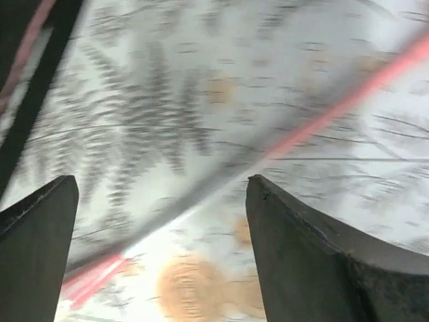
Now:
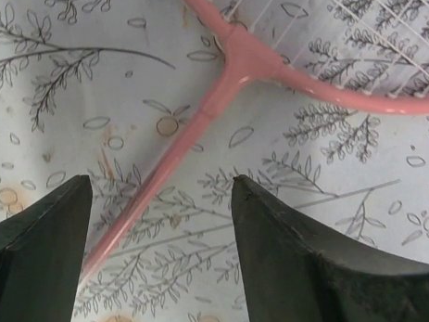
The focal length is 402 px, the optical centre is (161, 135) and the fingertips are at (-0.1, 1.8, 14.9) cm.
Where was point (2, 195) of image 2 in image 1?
[212, 83]
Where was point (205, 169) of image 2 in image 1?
[388, 107]
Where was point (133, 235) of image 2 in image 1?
[304, 146]
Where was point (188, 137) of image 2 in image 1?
[385, 76]
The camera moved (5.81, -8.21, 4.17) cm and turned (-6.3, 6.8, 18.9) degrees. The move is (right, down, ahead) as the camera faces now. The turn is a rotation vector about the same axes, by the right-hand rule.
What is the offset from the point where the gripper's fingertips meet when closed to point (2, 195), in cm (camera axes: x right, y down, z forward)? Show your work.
In image 1: (212, 83)
Lens distortion: small
Without the rotation = (212, 83) rotated by (6.3, -6.8, -18.9) degrees = (138, 32)
Parallax in y = 32 - 195 = -163 px
Pixels from centre = 32 - 135 = -103 px
Depth = (focal length * move down - pixels from centre * move ahead) / parallax = (402 * (-8.21) - (-103) * 4.17) / (-163) = (-3300.42 - (-429.51)) / (-163) = -2870.91 / (-163) = 17.6 cm
Right of the camera = (x - centre x) * depth / focal length = (2 - 161) * 17.6 / 402 = -7.0 cm
Down from the camera = (y - centre y) * depth / focal length = (195 - 135) * 17.6 / 402 = 2.6 cm
Offset = (right, down, depth) - fingertips = (-7.0, 2.6, 17.6) - (-0.1, 1.8, 14.9) = (-6.9, 0.8, 2.7) cm
Between the fingers? no
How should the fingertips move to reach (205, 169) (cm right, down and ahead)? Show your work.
In image 1: (388, 107)
Lens distortion: small
Without the rotation = (388, 107) rotated by (6.3, -6.8, -18.9) degrees = (307, 3)
Parallax in y = 3 - 169 = -166 px
Pixels from centre = 3 - 135 = -132 px
Depth = (focal length * move down - pixels from centre * move ahead) / parallax = (402 * (-8.21) - (-132) * 4.17) / (-166) = (-3300.42 - (-550.44)) / (-166) = -2749.98 / (-166) = 16.6 cm
Right of the camera = (x - centre x) * depth / focal length = (205 - 161) * 16.6 / 402 = 1.8 cm
Down from the camera = (y - centre y) * depth / focal length = (169 - 135) * 16.6 / 402 = 1.4 cm
Offset = (right, down, depth) - fingertips = (1.8, 1.4, 16.6) - (-0.1, 1.8, 14.9) = (1.9, -0.4, 1.7) cm
Between the fingers? maybe
